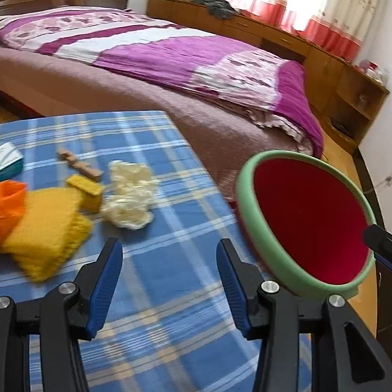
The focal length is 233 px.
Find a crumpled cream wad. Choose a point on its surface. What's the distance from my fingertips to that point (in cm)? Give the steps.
Where the fingertips would meet: at (171, 244), depth ≈ 13.1 cm
Crumpled cream wad: at (129, 194), depth ≈ 21.8 cm
Ahead = object depth − fingertip depth = 21.8 − 13.1 = 8.7 cm
Right of the fingertips ≈ -4.0 cm
Down from the fingertips ≈ -2.4 cm
Distance = √(ahead² + right² + down²) = √(8.7² + (-4.0)² + (-2.4)²) = 9.9 cm
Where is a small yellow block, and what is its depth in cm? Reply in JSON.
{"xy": [86, 191], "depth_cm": 22.3}
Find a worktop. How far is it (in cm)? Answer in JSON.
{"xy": [137, 297], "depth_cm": 18.4}
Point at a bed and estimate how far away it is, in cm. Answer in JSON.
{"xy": [175, 58], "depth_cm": 82.7}
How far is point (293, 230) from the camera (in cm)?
43.1
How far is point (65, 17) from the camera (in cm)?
135.8
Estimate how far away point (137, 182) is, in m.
0.236
